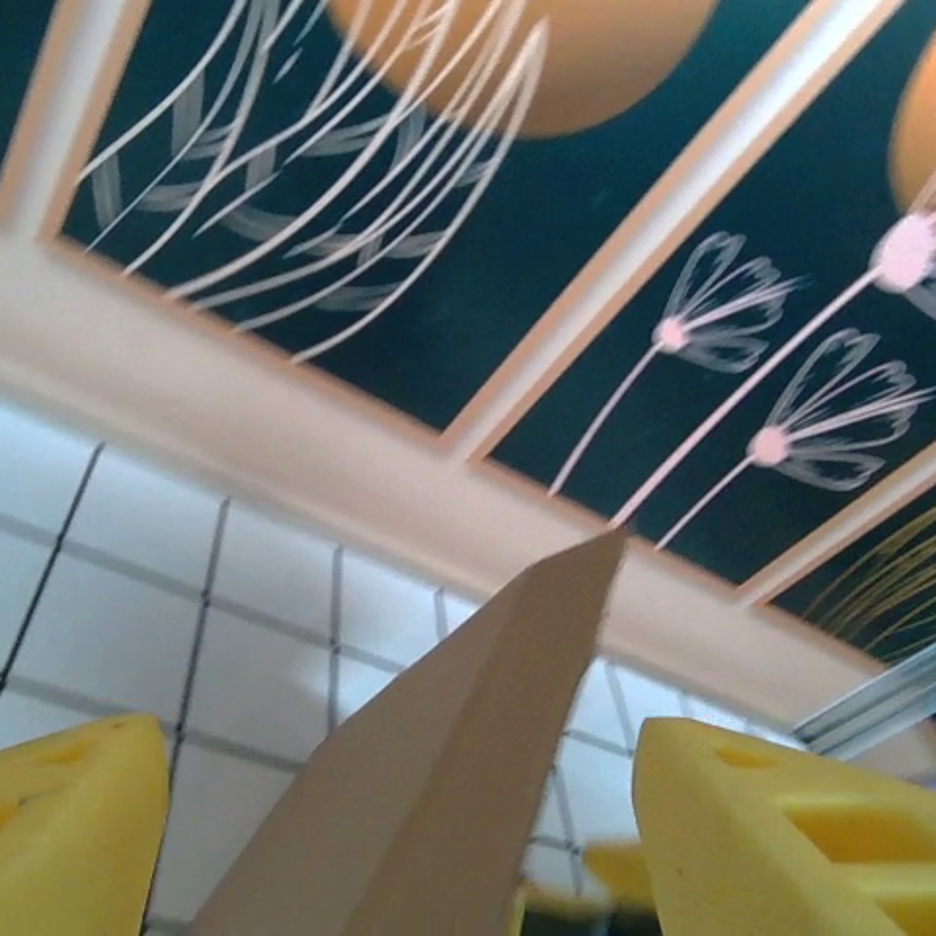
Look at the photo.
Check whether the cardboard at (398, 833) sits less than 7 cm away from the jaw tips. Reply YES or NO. NO
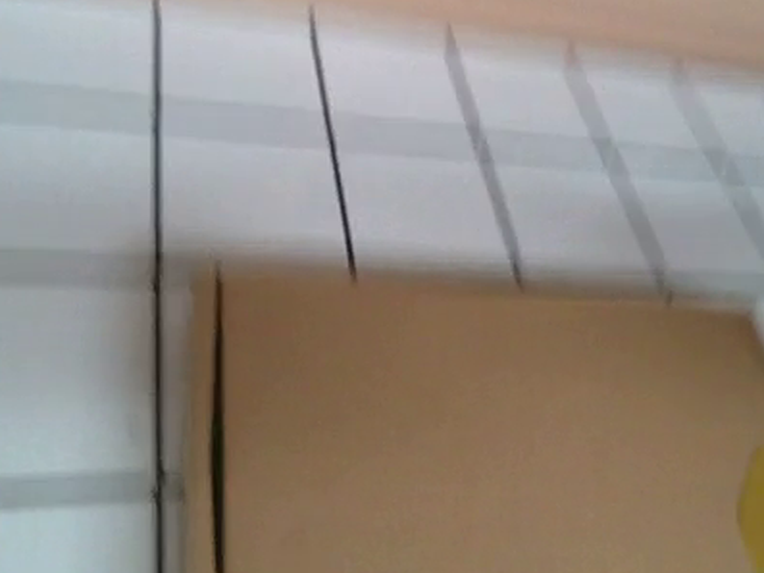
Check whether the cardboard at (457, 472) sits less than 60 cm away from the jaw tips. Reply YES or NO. YES
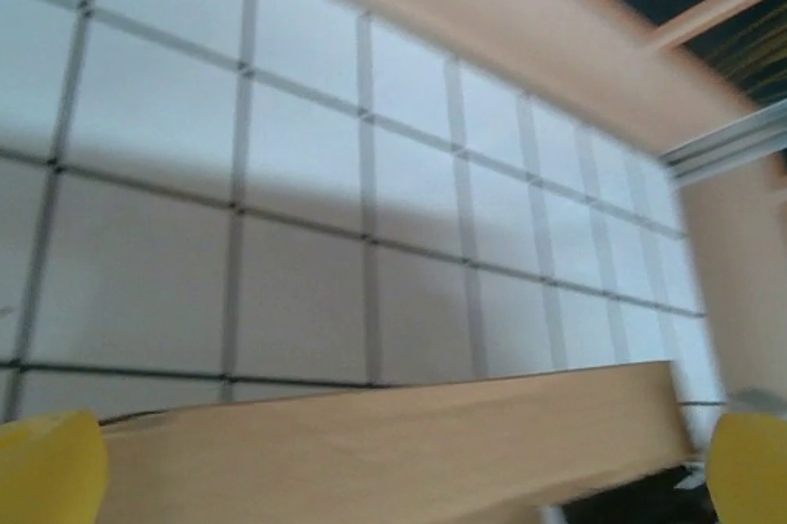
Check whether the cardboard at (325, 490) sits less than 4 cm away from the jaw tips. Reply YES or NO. NO
